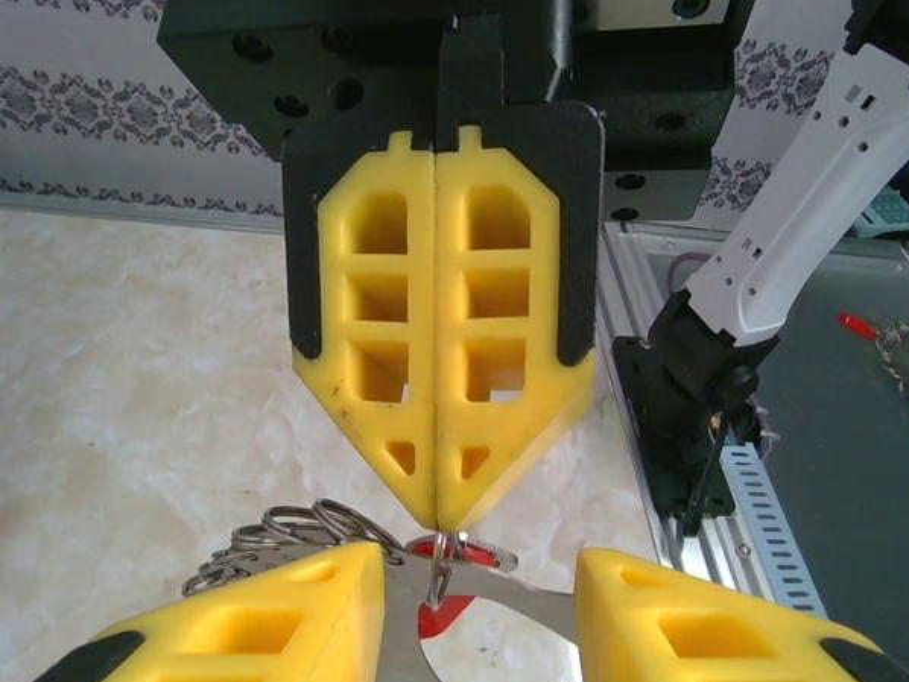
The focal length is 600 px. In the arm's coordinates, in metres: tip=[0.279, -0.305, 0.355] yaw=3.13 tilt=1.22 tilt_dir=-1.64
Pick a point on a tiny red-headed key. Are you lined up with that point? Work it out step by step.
Tiny red-headed key: pixel (475, 555)
Spot straight below the gripper: below the picture
Offset right in the picture ≈ 0.003 m
Offset up in the picture ≈ 0.015 m
Picture right, in the arm's axes = (cos(yaw), sin(yaw)) = (cos(3.13), sin(3.13)) = (-1.000, 0.012)
Picture up, in the arm's axes = (-sin(yaw), cos(yaw)) = (-0.012, -1.000)
Move = offset right · picture right + offset up · picture up = 0.003 · (-1.000, 0.012) + 0.015 · (-0.012, -1.000) = (-0.003, -0.015) m
Goal = tip + move = (0.279, -0.305) + (-0.003, -0.015) = (0.276, -0.320) m
Distance to move = √((-0.003)² + (-0.015)²) = 0.015 m
Lined up (within 0.02 m)? 0.015 < 0.02, so yes
